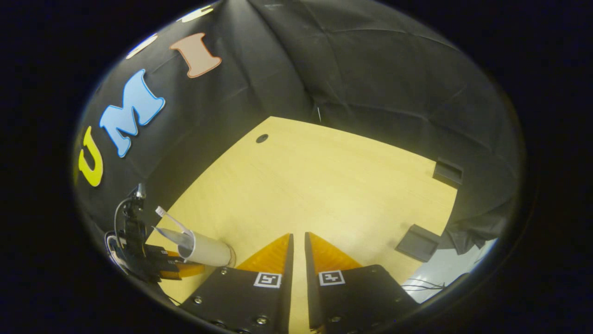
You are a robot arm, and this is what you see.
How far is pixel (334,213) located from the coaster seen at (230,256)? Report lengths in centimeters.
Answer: 25.9
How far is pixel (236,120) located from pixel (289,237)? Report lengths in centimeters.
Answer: 62.1
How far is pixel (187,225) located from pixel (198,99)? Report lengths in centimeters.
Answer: 53.6
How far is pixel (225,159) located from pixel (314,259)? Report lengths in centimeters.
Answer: 58.2
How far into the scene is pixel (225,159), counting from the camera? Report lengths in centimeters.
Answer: 56.8
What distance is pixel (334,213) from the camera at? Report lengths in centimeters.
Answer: 27.6
